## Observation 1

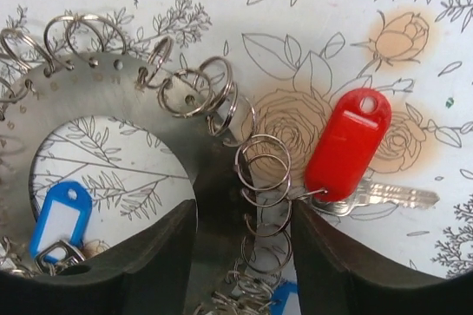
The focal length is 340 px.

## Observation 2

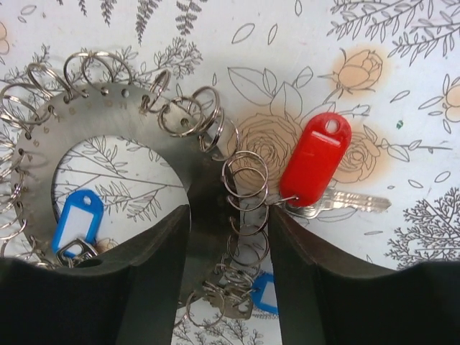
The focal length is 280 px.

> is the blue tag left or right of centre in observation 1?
left
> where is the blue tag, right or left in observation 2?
left
